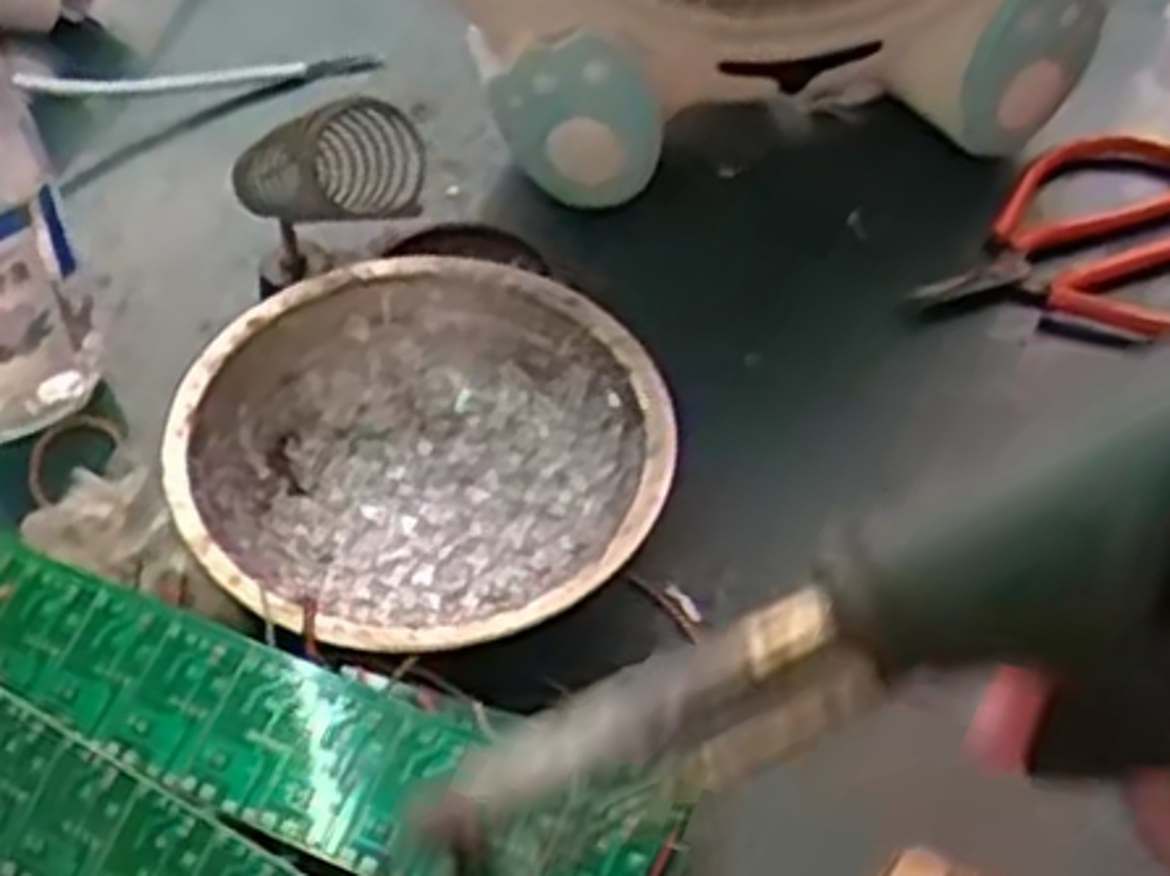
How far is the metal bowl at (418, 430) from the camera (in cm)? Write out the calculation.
Edge pixels: (158, 453), (677, 453)
Real span ≈ 13.8 cm
Span in the image = 677 - 158 = 519 px
Focal length ≈ 1660 px
Distance = focal length × real span / span in the image = 1660 × 13.8 / 519 = 44.1 cm
